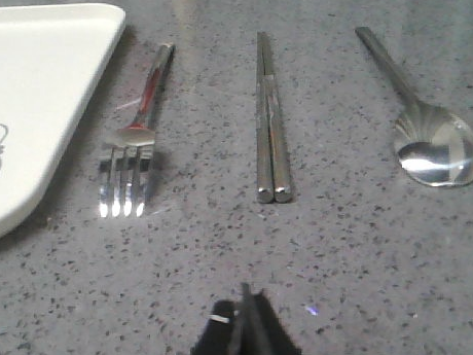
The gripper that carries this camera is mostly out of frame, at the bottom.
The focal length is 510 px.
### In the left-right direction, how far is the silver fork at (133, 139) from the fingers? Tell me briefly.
About 0.051 metres to the left, I think.

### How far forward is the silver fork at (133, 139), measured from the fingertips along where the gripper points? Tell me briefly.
About 0.131 metres along the axis.

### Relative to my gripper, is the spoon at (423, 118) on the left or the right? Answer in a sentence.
For the spoon at (423, 118), it's right.

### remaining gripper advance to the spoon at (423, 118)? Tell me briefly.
0.151 metres ahead.

